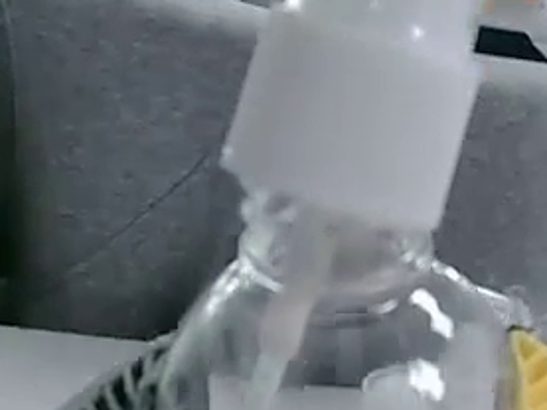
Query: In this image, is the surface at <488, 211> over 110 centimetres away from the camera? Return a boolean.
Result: false
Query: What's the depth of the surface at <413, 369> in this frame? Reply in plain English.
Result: Roughly 12.7 centimetres from the viewpoint.
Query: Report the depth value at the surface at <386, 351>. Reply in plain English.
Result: Roughly 12.7 centimetres.
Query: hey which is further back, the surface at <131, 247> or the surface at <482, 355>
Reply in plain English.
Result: My answer is the surface at <131, 247>.
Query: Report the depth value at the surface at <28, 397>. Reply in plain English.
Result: Roughly 43.5 centimetres.
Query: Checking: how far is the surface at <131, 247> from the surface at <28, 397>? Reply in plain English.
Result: About 9.6 centimetres apart.
